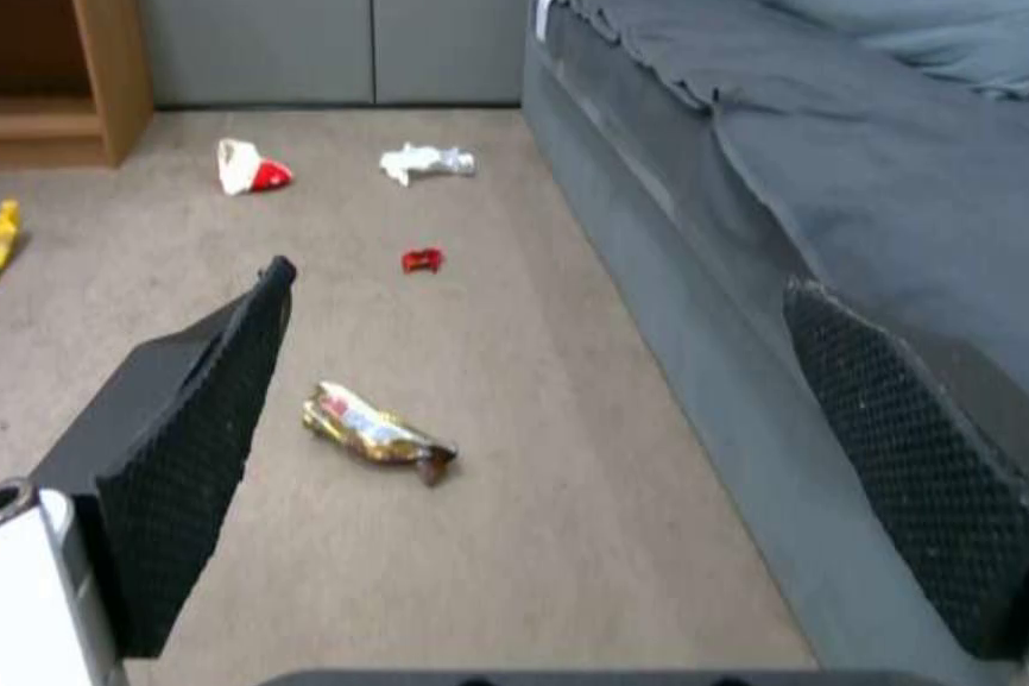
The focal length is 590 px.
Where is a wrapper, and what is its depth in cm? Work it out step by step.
Pixel: (377, 433)
Edges: (307, 398), (447, 471)
Apparent size = sqrt((447 - 307)**2 + (471 - 398)**2) = 158 px
Real size ~ 18.6 cm
Distance from the camera = focal length * real size / apparent size = 590 * 18.6 / 158 = 69.5 cm
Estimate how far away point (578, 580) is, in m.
0.57
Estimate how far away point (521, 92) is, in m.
1.62
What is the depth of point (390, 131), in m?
1.45
